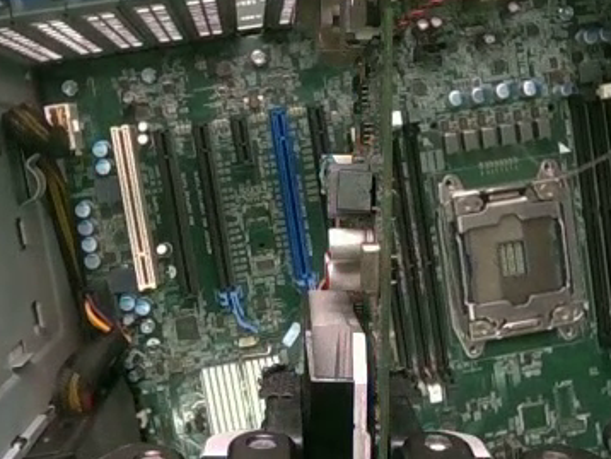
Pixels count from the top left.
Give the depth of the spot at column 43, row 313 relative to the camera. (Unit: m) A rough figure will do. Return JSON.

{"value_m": 0.31}

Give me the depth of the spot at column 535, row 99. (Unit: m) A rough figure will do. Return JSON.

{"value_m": 0.37}

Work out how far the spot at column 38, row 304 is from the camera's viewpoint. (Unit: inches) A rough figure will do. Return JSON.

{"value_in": 12}

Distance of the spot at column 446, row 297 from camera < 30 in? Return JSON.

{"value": true}

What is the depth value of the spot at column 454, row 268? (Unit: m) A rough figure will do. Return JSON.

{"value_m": 0.37}

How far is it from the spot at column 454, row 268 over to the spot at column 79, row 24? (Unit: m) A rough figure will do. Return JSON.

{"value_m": 0.23}

